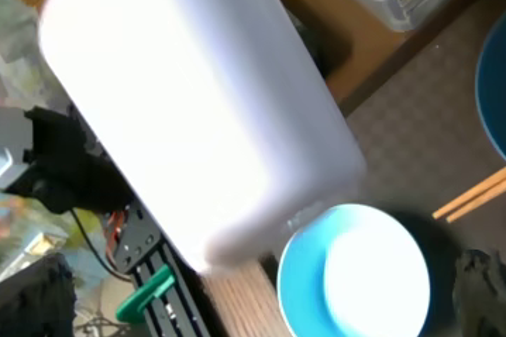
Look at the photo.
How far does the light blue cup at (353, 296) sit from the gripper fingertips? around 12.6 inches
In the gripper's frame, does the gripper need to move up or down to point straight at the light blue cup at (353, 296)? down
